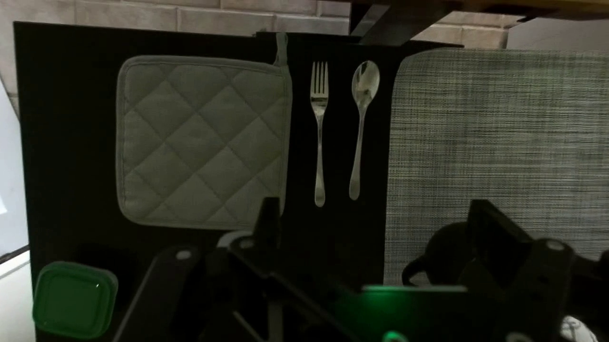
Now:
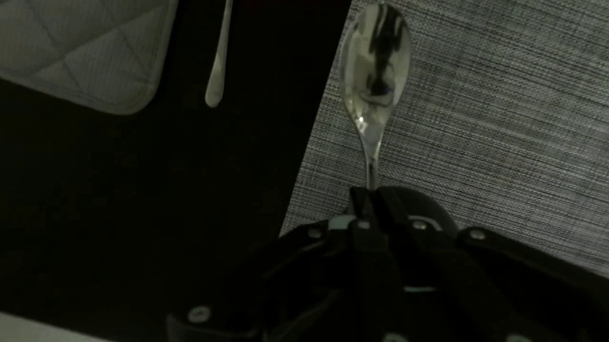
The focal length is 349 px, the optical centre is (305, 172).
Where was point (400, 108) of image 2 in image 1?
[439, 171]
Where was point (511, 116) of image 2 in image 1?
[510, 155]
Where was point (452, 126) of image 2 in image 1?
[475, 173]
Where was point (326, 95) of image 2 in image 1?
[390, 177]
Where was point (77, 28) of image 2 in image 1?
[230, 184]
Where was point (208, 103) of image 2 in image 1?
[318, 205]
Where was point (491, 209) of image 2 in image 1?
[521, 219]
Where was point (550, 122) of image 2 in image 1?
[537, 152]
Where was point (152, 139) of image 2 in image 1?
[285, 238]
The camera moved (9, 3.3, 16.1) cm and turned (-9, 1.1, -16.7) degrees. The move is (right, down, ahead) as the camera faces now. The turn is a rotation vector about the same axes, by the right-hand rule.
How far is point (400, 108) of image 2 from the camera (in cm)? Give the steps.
In image 1: (439, 171)
Lens distortion: small
With the camera's turn undone = (439, 171) rotated by (9, -1.1, 16.7) degrees = (435, 154)
Disparity in y = 154 - 108 = 46 px
Pixels from centre = 154 - 172 = -18 px
Depth = (focal length * move down - pixels from centre * move ahead) / disparity = (349 * 3.3 - (-18) * 16.1) / 46 = (1151.7 - (-289.8)) / 46 = 1441.5 / 46 = 31.3 cm
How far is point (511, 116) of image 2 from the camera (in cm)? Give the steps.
In image 1: (510, 155)
Lens distortion: small
With the camera's turn undone = (510, 155) rotated by (9, -1.1, 16.7) degrees = (507, 160)
Disparity in y = 160 - 116 = 44 px
Pixels from centre = 160 - 172 = -12 px
Depth = (focal length * move down - pixels from centre * move ahead) / disparity = (349 * 3.3 - (-12) * 16.1) / 44 = (1151.7 - (-193.2)) / 44 = 1344.9 / 44 = 30.6 cm
